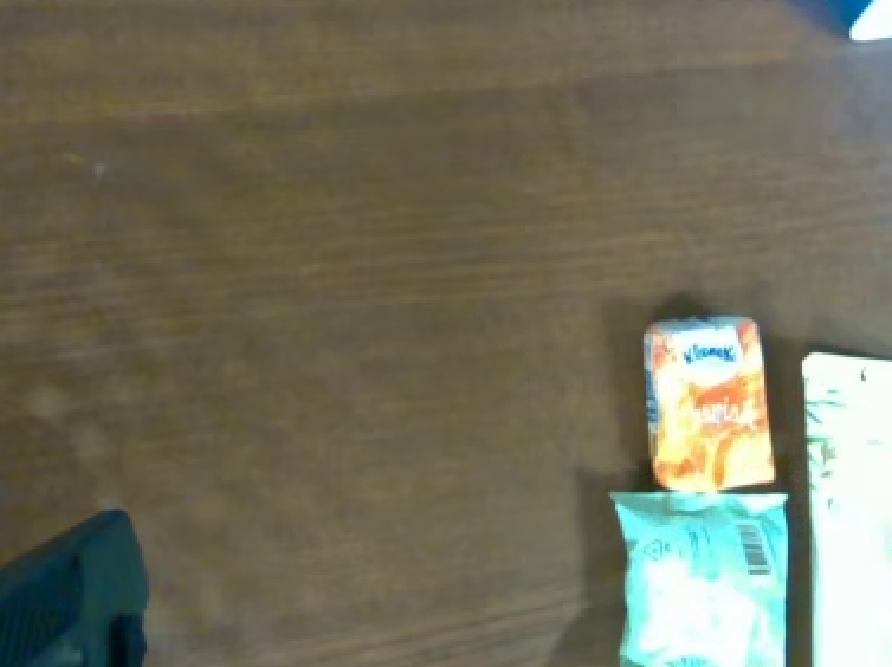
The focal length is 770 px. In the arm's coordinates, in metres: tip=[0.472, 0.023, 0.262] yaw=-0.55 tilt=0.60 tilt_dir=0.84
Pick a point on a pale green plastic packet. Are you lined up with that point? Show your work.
Pale green plastic packet: at (706, 540)
Spot straight below the gripper: (454, 425)
Gap right in the image ≈ 0.112 m
Gap up in the image ≈ -0.050 m
Image right, in the arm's axes = (cos(yaw), sin(yaw)) = (cos(-0.55), sin(-0.55)) = (0.853, -0.523)
Image up, in the arm's axes = (-sin(yaw), cos(yaw)) = (0.523, 0.853)
Move = gap right × image right + gap up × image up = 0.112 × (0.853, -0.523) + (-0.050) × (0.523, 0.853) = (0.069, -0.101) m
New position = tip + move = (0.472, 0.023) + (0.069, -0.101) = (0.541, -0.078) m
Length of the move = √(0.069² + (-0.101)²) = 0.122 m
Lined up (within 0.02 m)? 0.122 ≥ 0.02, so no
